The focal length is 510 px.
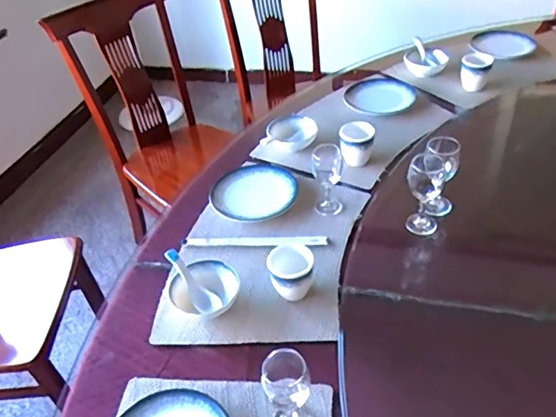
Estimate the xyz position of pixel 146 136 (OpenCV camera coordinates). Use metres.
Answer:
(-0.501, -0.273, 1.928)

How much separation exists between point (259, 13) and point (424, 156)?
4.721 feet

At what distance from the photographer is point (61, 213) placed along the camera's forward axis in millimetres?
2247

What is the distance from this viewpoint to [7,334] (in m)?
1.671

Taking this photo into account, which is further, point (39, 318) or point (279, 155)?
point (39, 318)

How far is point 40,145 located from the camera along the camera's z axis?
2.631 meters

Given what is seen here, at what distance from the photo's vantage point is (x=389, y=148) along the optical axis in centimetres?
113.9

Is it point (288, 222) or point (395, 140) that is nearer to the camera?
point (288, 222)

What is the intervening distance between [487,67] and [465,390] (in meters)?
0.827

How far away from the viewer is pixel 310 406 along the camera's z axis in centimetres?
70.1

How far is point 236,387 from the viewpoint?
0.721 m

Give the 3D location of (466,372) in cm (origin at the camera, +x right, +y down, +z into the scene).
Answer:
(30.6, 26.6, 81.9)

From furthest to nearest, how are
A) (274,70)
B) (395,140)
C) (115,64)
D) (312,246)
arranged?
1. (274,70)
2. (115,64)
3. (395,140)
4. (312,246)

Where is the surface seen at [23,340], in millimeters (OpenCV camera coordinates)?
(-864, 447, 1719)

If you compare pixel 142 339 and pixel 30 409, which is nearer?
pixel 142 339

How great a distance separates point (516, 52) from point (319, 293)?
1.056 m

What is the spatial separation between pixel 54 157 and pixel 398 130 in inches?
81.74

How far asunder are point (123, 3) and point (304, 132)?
0.961m

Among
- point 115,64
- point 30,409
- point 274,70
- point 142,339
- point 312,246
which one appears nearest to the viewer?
point 142,339

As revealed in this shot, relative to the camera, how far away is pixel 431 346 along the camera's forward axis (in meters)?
0.827

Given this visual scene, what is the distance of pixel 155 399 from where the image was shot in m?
0.705

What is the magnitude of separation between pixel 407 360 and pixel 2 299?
1.335 m

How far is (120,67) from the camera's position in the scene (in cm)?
193.1
